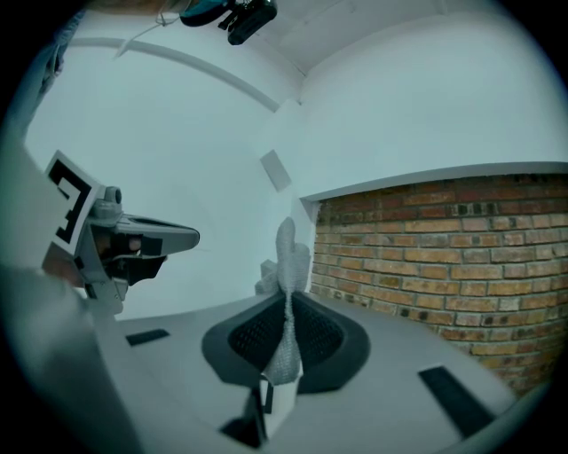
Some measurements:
<question>How far does the camera sit from the spot at pixel <255, 250>?</question>
<answer>About 728 mm</answer>
<question>What is the direct line distance between the spot at pixel <255, 250> and the spot at pixel <169, 212>?</question>
<answer>About 464 mm</answer>
<question>How far away from the viewer does the spot at pixel <207, 174> sit?</question>
<answer>About 571 mm</answer>
<question>Tell me the distance from the viewpoint to the spot at pixel <341, 290>.</question>
<answer>About 603 mm</answer>
